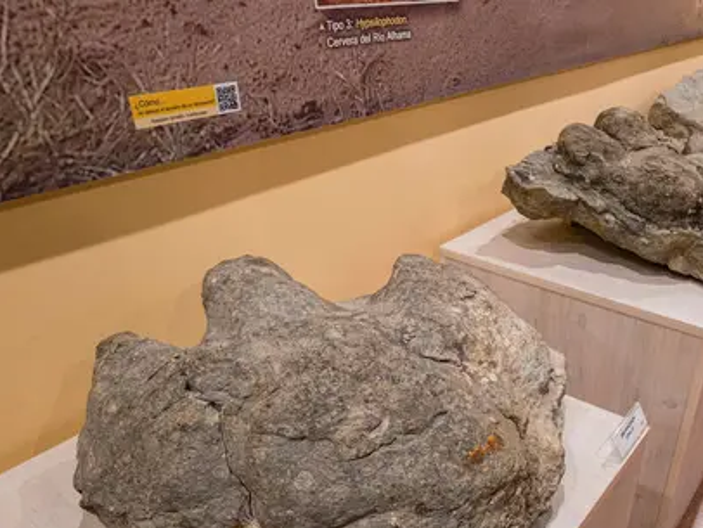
The stone fossil cast seen at (x=328, y=447) is how far from the camera? Tell me briefly. That's 32.2in.
point (x=90, y=51) vs the museum display stand seen at (x=636, y=343), which is further away
Tell me briefly. It's the museum display stand seen at (x=636, y=343).
Camera distance of point (x=101, y=30)? Tell me briefly. 37.6in, roughly.
Quick check: how far is the museum display stand seen at (x=636, y=343) from point (x=290, y=466)? Tell me briefly. Approximately 30.0in.
Compute the norm of the vector from the stone fossil cast seen at (x=328, y=447) to point (x=90, y=51). Tell me briefly. 21.4in or so.
Where along the depth axis is point (x=362, y=457), counting from the camera? Tell me briefly. Depth: 32.1in.
